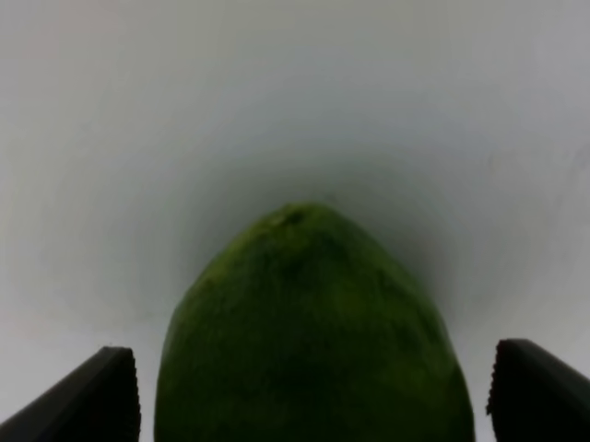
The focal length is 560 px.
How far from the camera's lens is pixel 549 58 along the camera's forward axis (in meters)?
0.123

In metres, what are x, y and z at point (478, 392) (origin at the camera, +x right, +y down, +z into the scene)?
(0.047, 0.044, 0.143)

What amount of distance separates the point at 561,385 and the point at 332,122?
6.9cm

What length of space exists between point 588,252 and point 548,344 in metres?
0.025

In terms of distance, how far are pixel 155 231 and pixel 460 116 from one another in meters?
0.075

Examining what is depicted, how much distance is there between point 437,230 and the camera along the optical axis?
132 millimetres

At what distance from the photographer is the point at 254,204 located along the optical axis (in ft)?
0.429

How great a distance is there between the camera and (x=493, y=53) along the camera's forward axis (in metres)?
0.123

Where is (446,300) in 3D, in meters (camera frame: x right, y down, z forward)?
(0.037, 0.020, 0.136)

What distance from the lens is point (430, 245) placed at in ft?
0.437

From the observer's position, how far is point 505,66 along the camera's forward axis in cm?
12.4

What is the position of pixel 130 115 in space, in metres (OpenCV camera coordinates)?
(-0.036, -0.023, 0.125)

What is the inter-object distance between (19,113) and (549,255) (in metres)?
0.125

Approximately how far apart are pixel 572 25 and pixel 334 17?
0.051 metres

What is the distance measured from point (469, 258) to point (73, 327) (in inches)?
3.79

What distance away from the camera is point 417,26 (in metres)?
0.122

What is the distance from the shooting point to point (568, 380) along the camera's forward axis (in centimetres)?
9.6

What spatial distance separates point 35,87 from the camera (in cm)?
12.4
